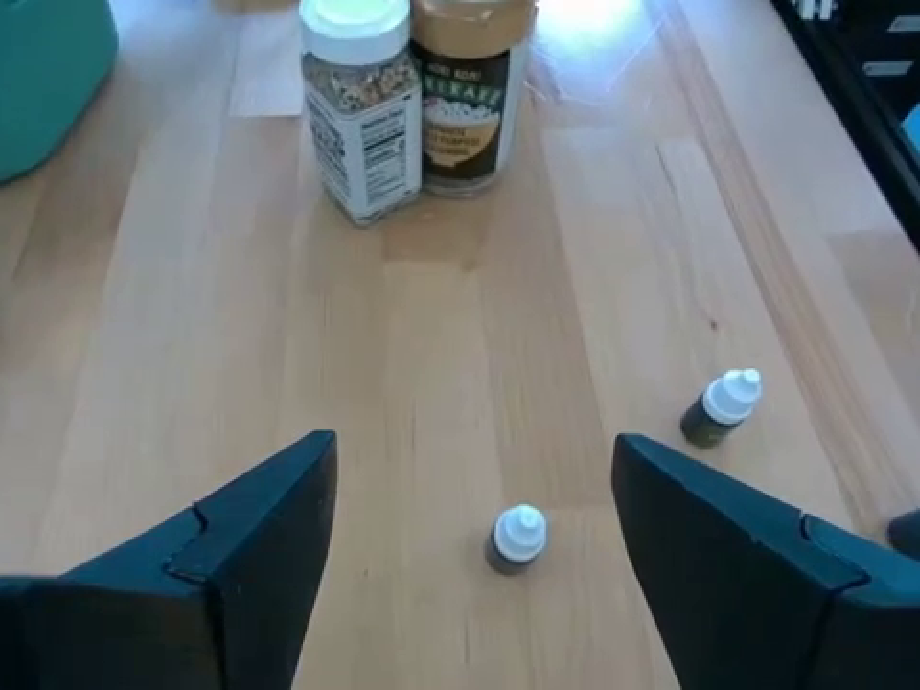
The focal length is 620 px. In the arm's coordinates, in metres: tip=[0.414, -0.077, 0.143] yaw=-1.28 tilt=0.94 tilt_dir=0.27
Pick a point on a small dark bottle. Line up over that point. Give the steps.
Small dark bottle: at (723, 405)
Going straight down, the gripper lands at: (436, 620)
Gap right in the image ≈ 0.112 m
Gap up in the image ≈ 0.072 m
Image right, in the arm's axes = (cos(yaw), sin(yaw)) = (cos(-1.28), sin(-1.28)) = (0.287, -0.958)
Image up, in the arm's axes = (-sin(yaw), cos(yaw)) = (0.958, 0.287)
Move = gap right × image right + gap up × image up = 0.112 × (0.287, -0.958) + 0.072 × (0.958, 0.287) = (0.101, -0.087) m
Goal = tip + move = (0.414, -0.077) + (0.101, -0.087) = (0.515, -0.164) m
Length of the move = √(0.101² + (-0.087)²) = 0.133 m
Already lined up (within 0.02 m)? 0.133 ≥ 0.02, so no
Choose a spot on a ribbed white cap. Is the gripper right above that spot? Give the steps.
Ribbed white cap: at (344, 35)
Going straight down, the gripper lands at: (436, 620)
Gap right in the image ≈ -0.037 m
Gap up in the image ≈ 0.192 m
Image right, in the arm's axes = (cos(yaw), sin(yaw)) = (cos(-1.28), sin(-1.28)) = (0.287, -0.958)
Image up, in the arm's axes = (-sin(yaw), cos(yaw)) = (0.958, 0.287)
Move = gap right × image right + gap up × image up = -0.037 × (0.287, -0.958) + 0.192 × (0.958, 0.287) = (0.173, 0.091) m
Goal = tip + move = (0.414, -0.077) + (0.173, 0.091) = (0.587, 0.014) m
Length of the move = √(0.173² + 0.091²) = 0.195 m
Lined up (within 0.02 m)? 0.195 ≥ 0.02, so no
